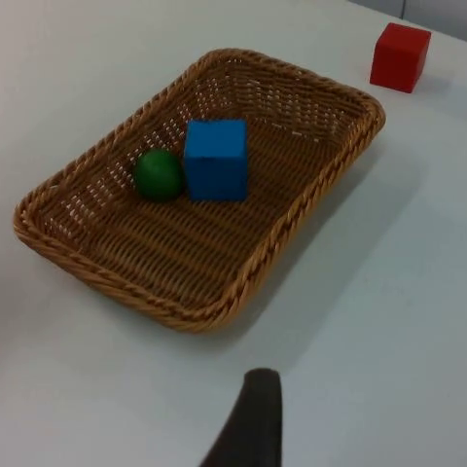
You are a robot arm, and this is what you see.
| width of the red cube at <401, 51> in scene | 0.053 m |
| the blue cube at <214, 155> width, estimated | 0.051 m |
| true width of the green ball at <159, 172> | 0.042 m |
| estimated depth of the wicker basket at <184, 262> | 0.482 m |
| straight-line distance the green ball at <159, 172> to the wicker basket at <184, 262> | 0.082 m |
